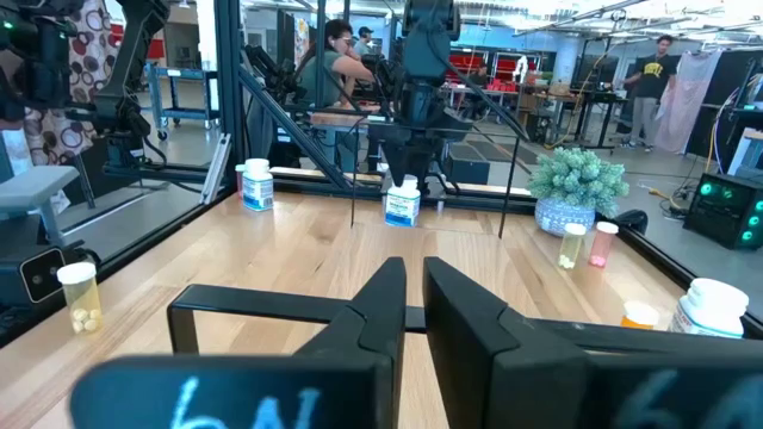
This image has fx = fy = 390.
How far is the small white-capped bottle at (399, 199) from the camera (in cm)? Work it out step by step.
True span ≈ 5.6 cm
Opposite edges: (385, 199), (418, 201)
Span in pixels = √((418 − 385)² + (201 − 199)²) = 33 px
Depth = focal length × true span ÷ span in pixels = 390 × 5.6 ÷ 33 = 66.2 cm
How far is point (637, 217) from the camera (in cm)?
69.2
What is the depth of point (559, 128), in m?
4.148
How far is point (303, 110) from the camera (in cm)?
236.3
